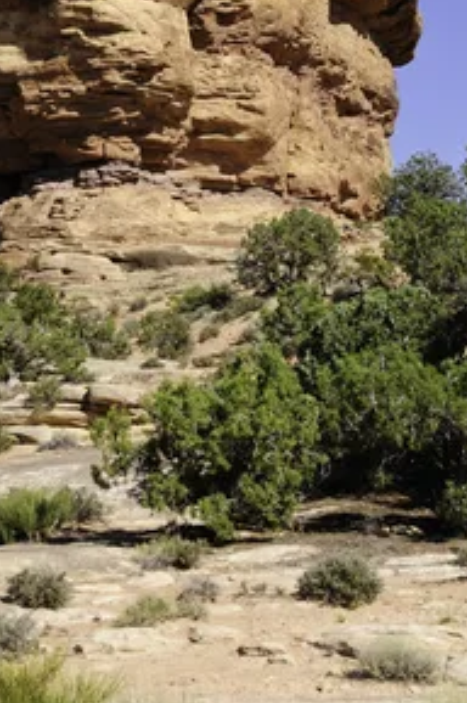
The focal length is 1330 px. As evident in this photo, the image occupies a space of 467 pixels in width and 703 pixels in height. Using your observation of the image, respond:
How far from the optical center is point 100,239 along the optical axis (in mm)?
40026

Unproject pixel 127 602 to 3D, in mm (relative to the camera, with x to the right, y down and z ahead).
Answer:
(-1016, 2376, 12985)

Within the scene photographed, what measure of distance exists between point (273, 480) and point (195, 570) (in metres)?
2.02

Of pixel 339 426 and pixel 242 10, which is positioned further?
pixel 242 10

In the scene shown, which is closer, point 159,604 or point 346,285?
point 159,604

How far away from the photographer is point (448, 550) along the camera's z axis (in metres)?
15.2

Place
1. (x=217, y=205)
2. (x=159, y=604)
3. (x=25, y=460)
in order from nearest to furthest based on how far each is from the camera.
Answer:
(x=159, y=604)
(x=25, y=460)
(x=217, y=205)

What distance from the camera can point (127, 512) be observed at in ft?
59.0

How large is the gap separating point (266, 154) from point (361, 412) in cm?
2805

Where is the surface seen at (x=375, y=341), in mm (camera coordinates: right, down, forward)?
(2328, -172, 21967)

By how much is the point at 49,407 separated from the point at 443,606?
12.4 metres

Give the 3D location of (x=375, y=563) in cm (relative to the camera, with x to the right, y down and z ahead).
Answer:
(148, 219, 1428)

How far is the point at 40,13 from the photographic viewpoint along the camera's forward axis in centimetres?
4113

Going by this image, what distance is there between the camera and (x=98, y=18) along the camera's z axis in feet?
131

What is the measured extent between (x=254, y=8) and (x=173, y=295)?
489 inches

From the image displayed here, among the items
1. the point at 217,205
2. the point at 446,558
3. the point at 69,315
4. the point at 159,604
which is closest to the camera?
the point at 159,604

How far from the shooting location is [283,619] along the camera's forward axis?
12.3 m

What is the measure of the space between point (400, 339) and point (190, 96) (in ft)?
71.6

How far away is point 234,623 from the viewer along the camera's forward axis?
12.2 metres

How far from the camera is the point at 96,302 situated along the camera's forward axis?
120 ft

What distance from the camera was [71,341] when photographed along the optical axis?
90.9ft

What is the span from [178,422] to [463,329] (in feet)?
26.9

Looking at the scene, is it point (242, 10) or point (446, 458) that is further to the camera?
point (242, 10)
